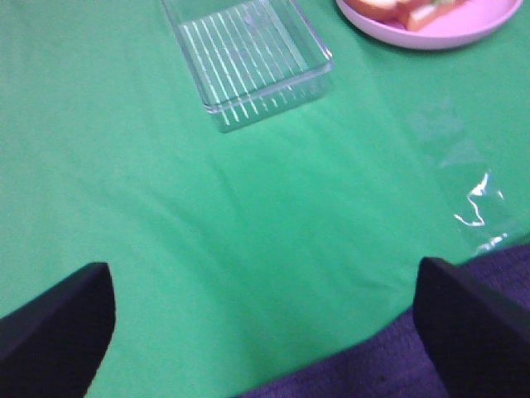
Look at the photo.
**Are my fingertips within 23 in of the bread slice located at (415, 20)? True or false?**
true

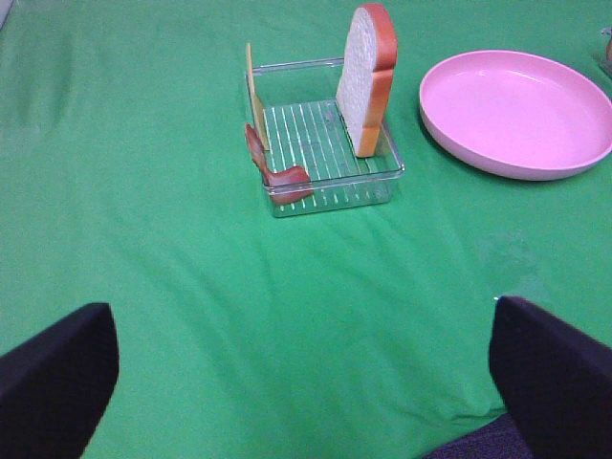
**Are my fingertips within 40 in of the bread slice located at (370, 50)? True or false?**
true

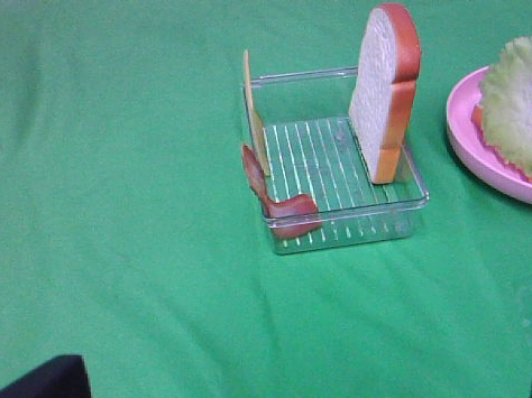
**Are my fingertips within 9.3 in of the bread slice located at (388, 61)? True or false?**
false

